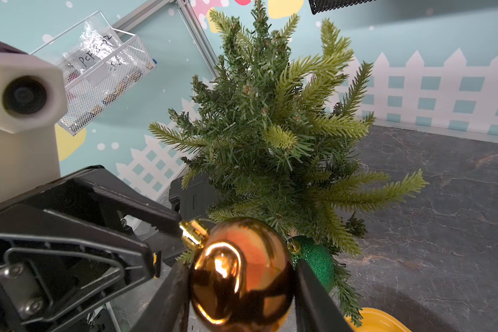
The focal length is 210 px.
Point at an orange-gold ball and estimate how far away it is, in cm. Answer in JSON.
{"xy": [243, 267], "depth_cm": 7.4}
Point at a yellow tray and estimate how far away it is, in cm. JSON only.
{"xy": [381, 327], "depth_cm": 30.5}
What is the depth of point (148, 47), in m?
0.670
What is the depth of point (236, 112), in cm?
21.8
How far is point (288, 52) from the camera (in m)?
0.164
